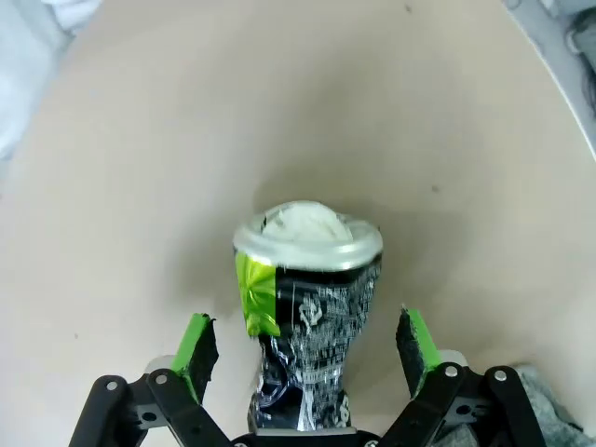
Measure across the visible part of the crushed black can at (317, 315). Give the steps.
Physical size ≈ 4.7 cm
Opposite edges: (244, 320), (368, 312)
Size in the image = √((368 - 244)² + (320 - 312)²) = 124 px
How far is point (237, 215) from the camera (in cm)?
15.7
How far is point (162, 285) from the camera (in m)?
0.169
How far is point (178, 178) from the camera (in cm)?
15.2
